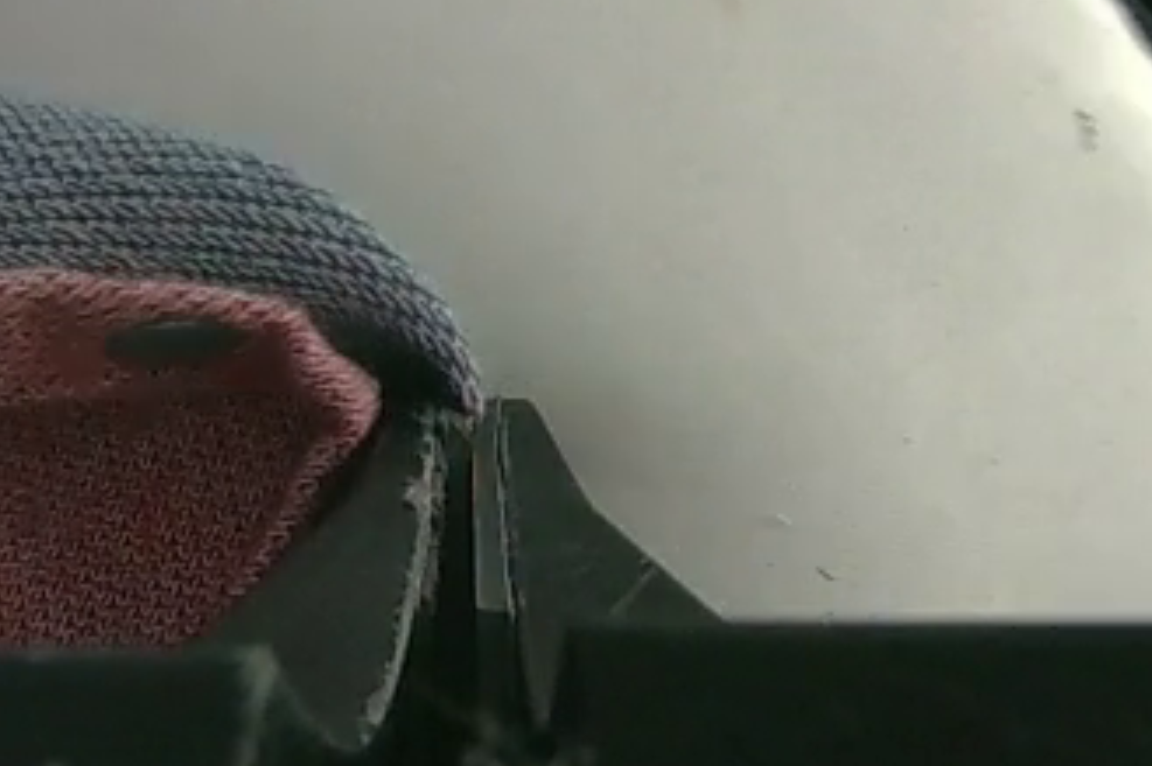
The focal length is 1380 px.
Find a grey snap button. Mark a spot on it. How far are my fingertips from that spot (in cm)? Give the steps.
Where the fingertips would meet: at (469, 421), depth ≈ 14.9 cm
Grey snap button: at (159, 341), depth ≈ 13.5 cm
Ahead = object depth - fingertip depth = 13.5 - 14.9 = -1.4 cm
Right of the fingertips ≈ -3.0 cm
Down from the fingertips ≈ -0.9 cm
Total distance = √(ahead² + right² + down²) = √((-1.4)² + (-3.0)² + (-0.9)²) = 3.4 cm
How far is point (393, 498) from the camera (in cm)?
10.8
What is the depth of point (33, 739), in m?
0.032
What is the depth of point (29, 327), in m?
0.132
